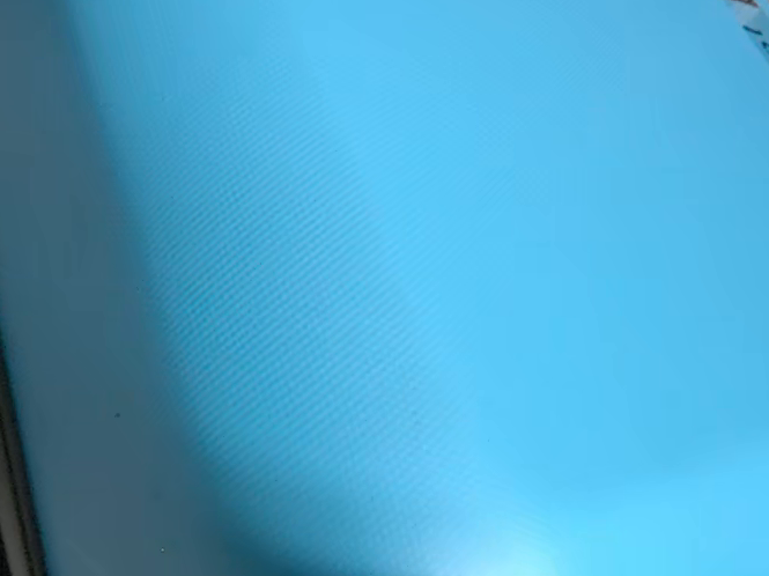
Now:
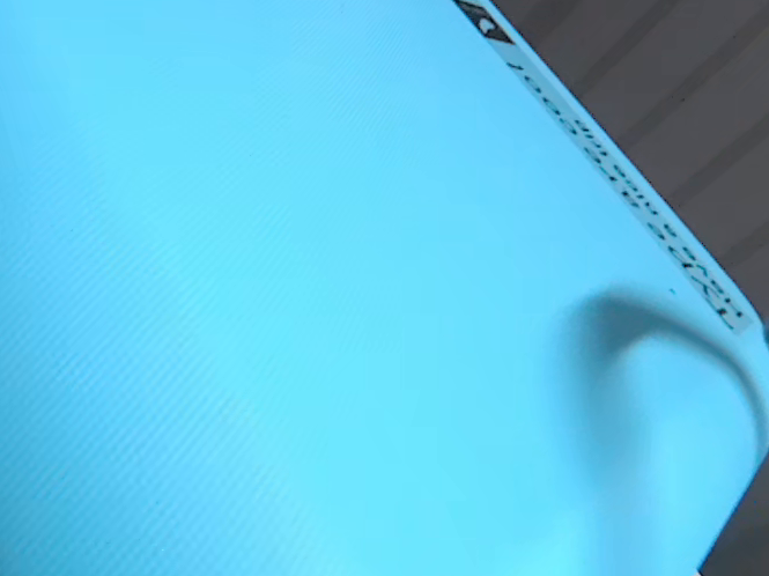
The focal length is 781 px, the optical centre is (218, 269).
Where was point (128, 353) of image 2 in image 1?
out of view
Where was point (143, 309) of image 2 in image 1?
out of view
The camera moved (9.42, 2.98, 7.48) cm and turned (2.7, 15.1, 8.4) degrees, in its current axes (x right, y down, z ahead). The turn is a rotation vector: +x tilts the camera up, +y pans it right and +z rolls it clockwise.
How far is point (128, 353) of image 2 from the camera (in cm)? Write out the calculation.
In image 1: out of view, so can't triangulate
Estimated depth: about 9.6 cm
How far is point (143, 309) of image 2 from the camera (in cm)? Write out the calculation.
In image 1: out of view, so can't triangulate
Estimated depth: about 9.9 cm
